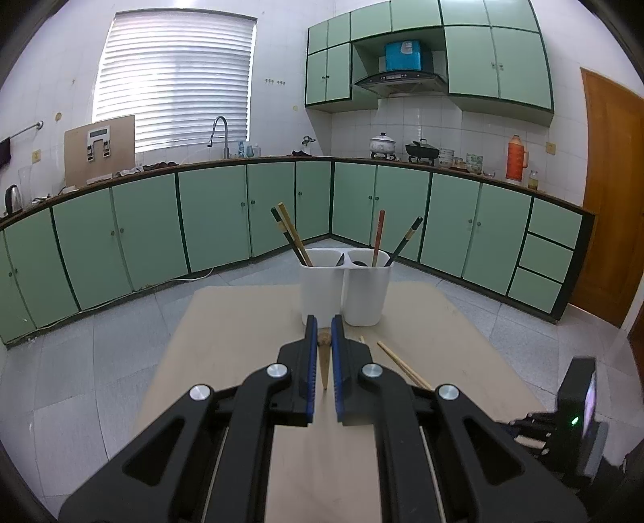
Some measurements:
(1) Do you know how wide the white utensil holder at (365, 284) is? Reply in plain English.
Solution: About 2.8 inches across.
(2) Please tell me how long the white utensil holder at (365, 284) is. Reply in plain English.
Solution: I'd say 5.4 inches.
